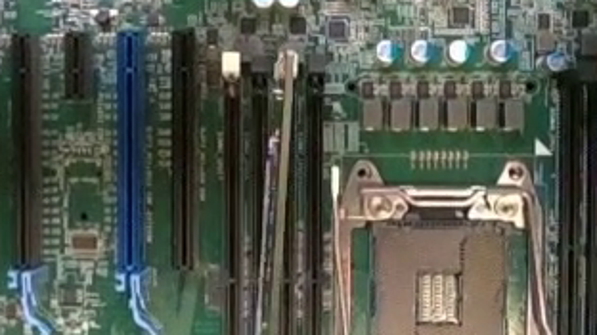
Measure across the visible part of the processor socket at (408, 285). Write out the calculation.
True size ≈ 7.6 cm
Edges: (337, 285), (540, 285)
Apparent size = 540 − 337 = 203 px
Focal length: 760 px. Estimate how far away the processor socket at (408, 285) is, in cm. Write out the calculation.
Distance = focal length × true size ÷ apparent size = 760 × 7.6 ÷ 203 = 28.5 cm
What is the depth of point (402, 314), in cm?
28.4
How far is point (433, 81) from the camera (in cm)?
28.3
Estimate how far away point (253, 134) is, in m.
0.285
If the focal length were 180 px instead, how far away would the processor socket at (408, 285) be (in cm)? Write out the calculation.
Distance = focal length × true size ÷ apparent size = 180 × 7.6 ÷ 203 = 6.7 cm
